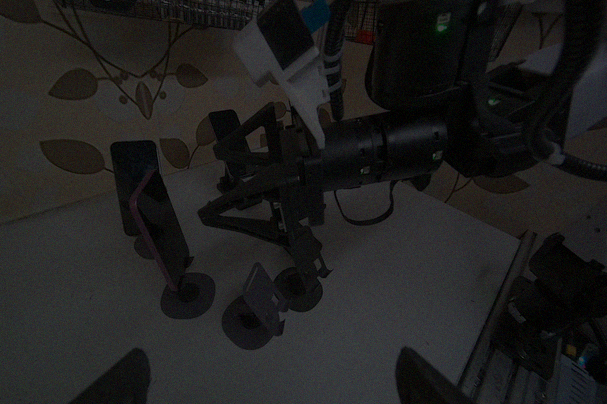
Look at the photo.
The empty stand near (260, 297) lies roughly 24 cm from the fingertips.
